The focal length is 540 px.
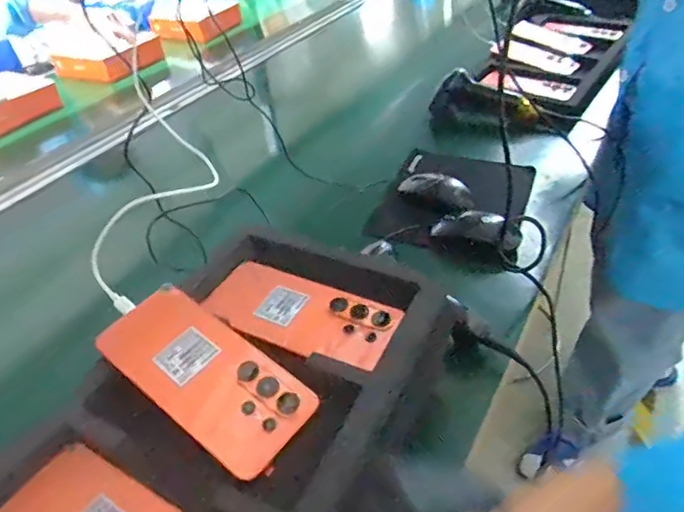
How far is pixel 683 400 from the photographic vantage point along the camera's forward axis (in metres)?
1.281

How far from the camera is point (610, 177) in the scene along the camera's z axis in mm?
967

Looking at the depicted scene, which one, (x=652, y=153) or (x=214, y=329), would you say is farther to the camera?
(x=652, y=153)

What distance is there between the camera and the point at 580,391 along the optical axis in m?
1.111

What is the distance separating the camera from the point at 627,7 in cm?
127.0

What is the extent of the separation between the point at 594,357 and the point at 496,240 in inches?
22.51

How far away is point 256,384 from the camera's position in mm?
393

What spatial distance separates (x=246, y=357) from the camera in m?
0.407

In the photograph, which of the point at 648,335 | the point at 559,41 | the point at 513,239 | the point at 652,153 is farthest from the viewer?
the point at 559,41

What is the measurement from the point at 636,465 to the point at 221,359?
28.8cm

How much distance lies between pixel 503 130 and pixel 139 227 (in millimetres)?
606

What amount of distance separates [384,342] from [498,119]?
603mm

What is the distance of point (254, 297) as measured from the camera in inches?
29.37

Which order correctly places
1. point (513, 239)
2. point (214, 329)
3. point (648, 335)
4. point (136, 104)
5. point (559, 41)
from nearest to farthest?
1. point (214, 329)
2. point (513, 239)
3. point (648, 335)
4. point (559, 41)
5. point (136, 104)

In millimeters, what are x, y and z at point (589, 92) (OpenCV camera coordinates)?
(423, -280, 917)

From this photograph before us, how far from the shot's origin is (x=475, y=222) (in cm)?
67.8

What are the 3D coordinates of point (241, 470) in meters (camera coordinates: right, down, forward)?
(-0.066, 0.141, 0.353)

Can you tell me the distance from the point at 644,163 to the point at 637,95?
0.383 ft

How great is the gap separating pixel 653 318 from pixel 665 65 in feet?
1.503

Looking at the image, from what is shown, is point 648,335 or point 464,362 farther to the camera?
point 648,335

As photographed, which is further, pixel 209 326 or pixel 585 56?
pixel 585 56

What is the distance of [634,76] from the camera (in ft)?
2.873

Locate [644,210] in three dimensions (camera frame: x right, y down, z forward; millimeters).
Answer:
(536, -81, 948)
